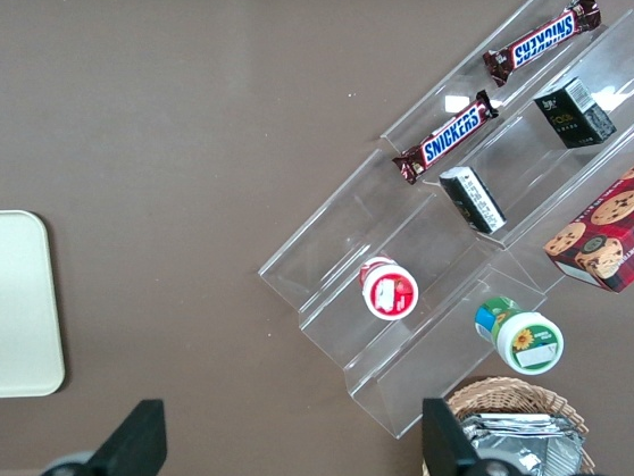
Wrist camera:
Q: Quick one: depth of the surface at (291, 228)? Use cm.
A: I'd estimate 59.7 cm.
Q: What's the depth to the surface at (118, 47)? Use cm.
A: Approximately 56.9 cm.
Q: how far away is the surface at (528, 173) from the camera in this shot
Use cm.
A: I'd say 58.7 cm.
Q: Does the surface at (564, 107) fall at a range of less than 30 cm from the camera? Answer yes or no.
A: No
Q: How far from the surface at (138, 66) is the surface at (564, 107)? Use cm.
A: Somewhere around 48.8 cm.
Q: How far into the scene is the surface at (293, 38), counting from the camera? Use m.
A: I'd say 0.571 m.
